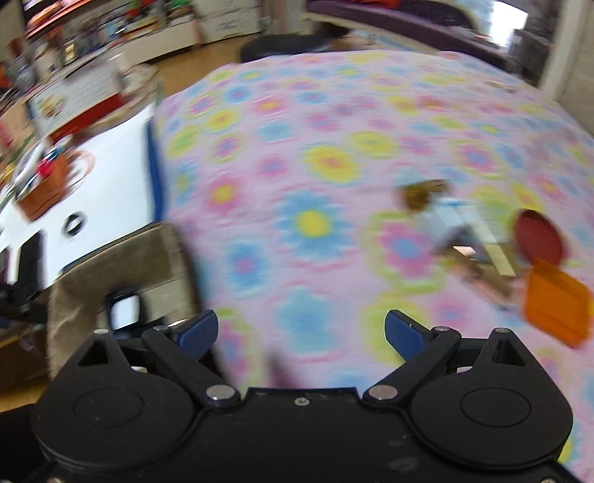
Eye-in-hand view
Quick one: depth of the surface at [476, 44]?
86.3 centimetres
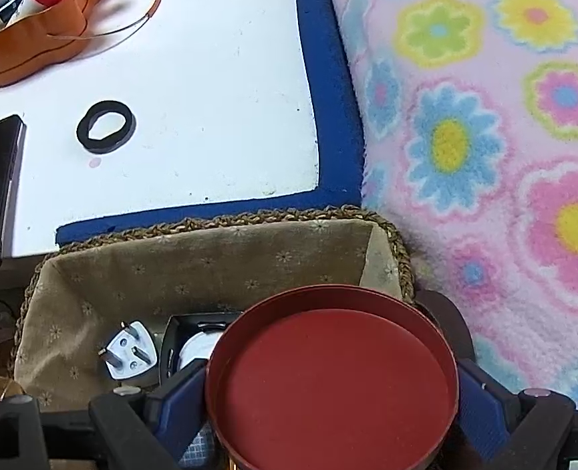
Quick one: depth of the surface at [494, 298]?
20.1 centimetres
